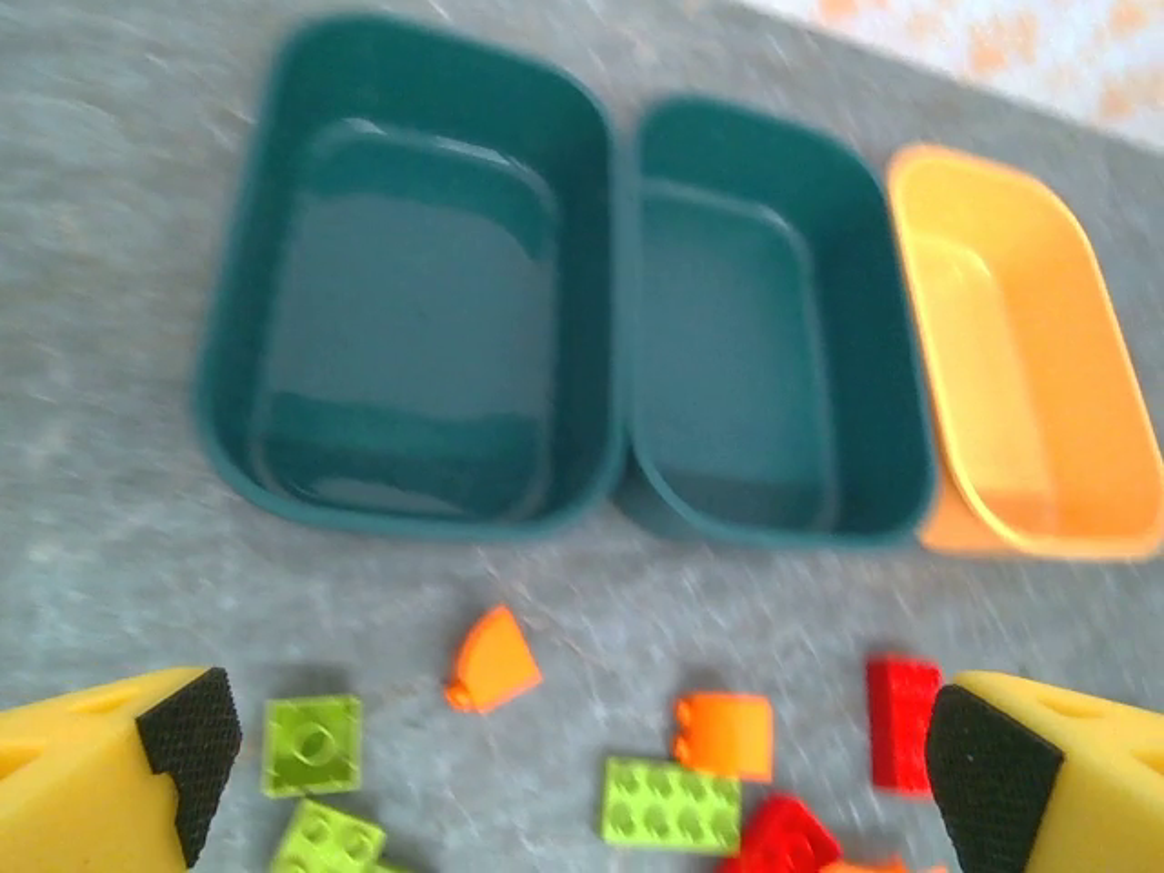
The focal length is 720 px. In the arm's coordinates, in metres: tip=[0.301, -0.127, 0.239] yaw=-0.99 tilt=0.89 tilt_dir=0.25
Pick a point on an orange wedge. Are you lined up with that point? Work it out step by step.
Orange wedge: at (491, 661)
Going straight down, the gripper lands at: (385, 712)
Gap right in the image ≈ 0.036 m
Gap up in the image ≈ 0.019 m
Image right, in the arm's axes = (cos(yaw), sin(yaw)) = (cos(-0.99), sin(-0.99)) = (0.549, -0.836)
Image up, in the arm's axes = (-sin(yaw), cos(yaw)) = (0.836, 0.549)
Move = gap right · image right + gap up · image up = 0.036 · (0.549, -0.836) + 0.019 · (0.836, 0.549) = (0.036, -0.020) m
Target = tip + move = (0.301, -0.127) + (0.036, -0.020) = (0.337, -0.147) m
Distance to move = √(0.036² + (-0.020)²) = 0.041 m
Lined up (within 0.02 m)? 0.041 ≥ 0.02, so no
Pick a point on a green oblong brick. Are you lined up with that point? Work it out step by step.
Green oblong brick: at (670, 806)
Going straight down, the gripper lands at: (385, 712)
Gap right in the image ≈ 0.123 m
Gap up in the image ≈ -0.039 m
Image right, in the arm's axes = (cos(yaw), sin(yaw)) = (cos(-0.99), sin(-0.99)) = (0.549, -0.836)
Image up, in the arm's axes = (-sin(yaw), cos(yaw)) = (0.836, 0.549)
Move = gap right · image right + gap up · image up = 0.123 · (0.549, -0.836) + (-0.039) · (0.836, 0.549) = (0.035, -0.124) m
Target = tip + move = (0.301, -0.127) + (0.035, -0.124) = (0.336, -0.251) m
Distance to move = √(0.035² + (-0.124)²) = 0.129 m
Lined up (within 0.02 m)? 0.129 ≥ 0.02, so no
